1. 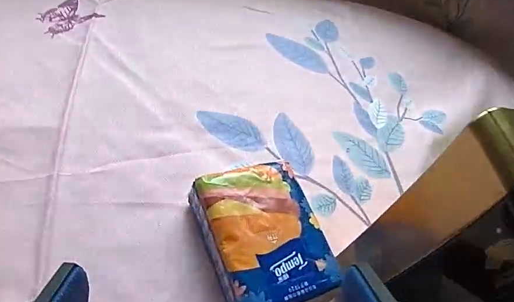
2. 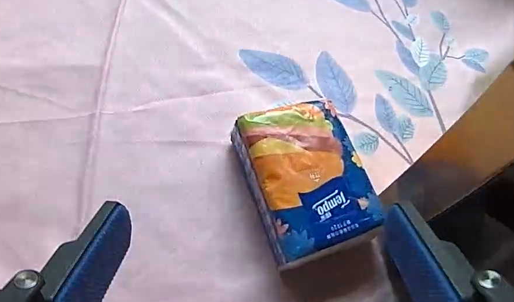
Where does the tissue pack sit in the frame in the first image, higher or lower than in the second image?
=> lower
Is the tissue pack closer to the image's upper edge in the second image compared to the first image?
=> yes
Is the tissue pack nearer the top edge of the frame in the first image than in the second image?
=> no
